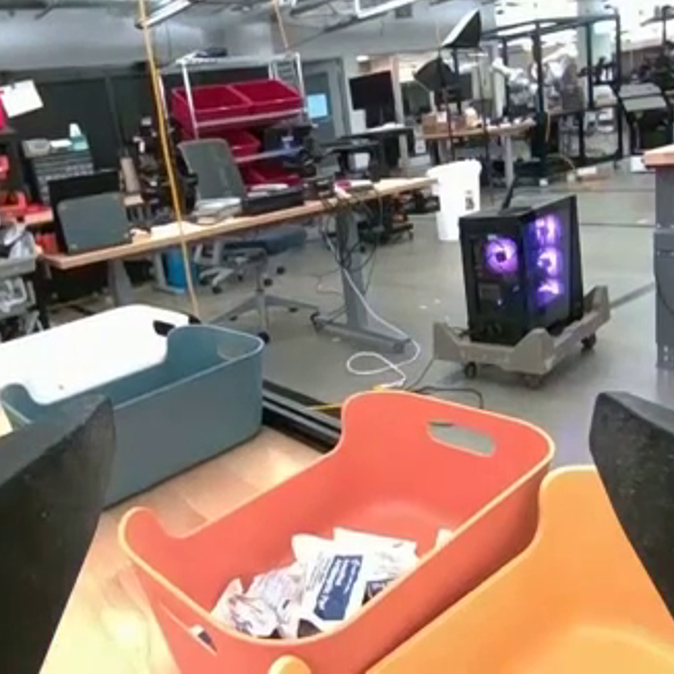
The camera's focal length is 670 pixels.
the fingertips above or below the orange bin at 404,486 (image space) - Above
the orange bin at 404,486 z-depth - 0.439 meters
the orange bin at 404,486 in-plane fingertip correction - Right: 0.067 meters, then down: 0.211 meters
